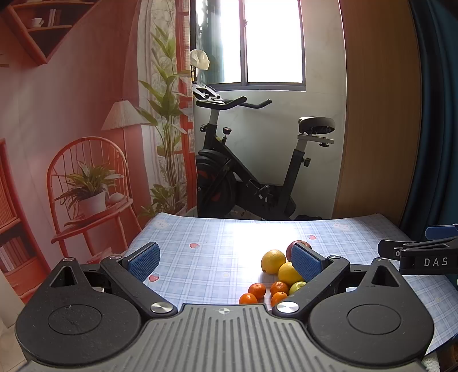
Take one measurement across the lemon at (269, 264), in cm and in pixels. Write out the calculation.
Actual size ≈ 6.1 cm
Endpoints: (264, 272), (280, 251)
Apparent size = sqrt((280 - 264)^2 + (272 - 251)^2) = 26 px
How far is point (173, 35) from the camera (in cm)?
93.5
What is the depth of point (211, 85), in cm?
162.9
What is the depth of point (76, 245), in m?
0.746
